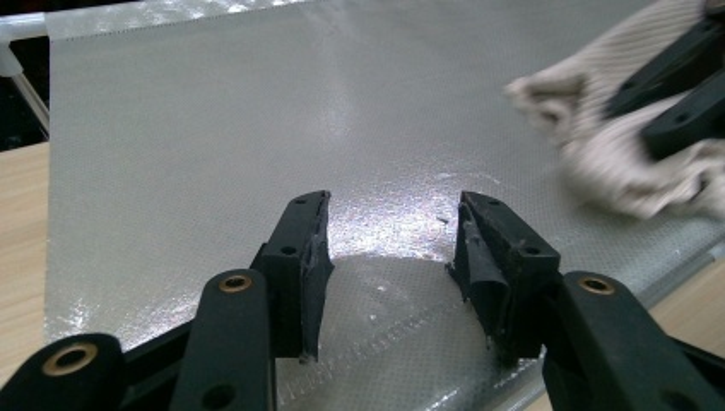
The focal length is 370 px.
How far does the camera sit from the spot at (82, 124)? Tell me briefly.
Roughly 19.5 centimetres from the viewpoint.

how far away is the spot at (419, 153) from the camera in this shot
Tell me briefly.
Somewhere near 19.1 centimetres.

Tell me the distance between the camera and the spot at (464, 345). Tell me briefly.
Roughly 10.0 centimetres.

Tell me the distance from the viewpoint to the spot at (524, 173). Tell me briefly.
About 18.1 centimetres.

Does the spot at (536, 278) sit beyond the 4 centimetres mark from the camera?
Yes

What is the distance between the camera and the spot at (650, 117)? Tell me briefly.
Around 13.4 centimetres.

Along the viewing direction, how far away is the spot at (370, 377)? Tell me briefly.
9.5 centimetres, roughly.

